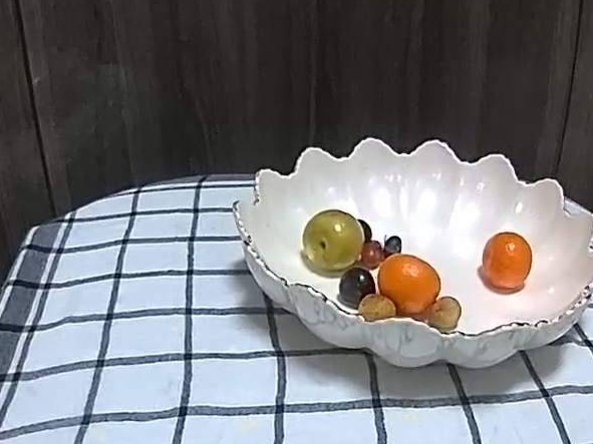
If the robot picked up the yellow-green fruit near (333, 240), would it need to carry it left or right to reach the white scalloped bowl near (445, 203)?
Right
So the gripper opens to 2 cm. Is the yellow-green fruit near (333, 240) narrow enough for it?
No
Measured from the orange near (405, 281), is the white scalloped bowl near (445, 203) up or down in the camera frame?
Up
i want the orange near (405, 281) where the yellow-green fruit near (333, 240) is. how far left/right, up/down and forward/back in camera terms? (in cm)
4.5 cm left, 3.3 cm up, 4.6 cm forward
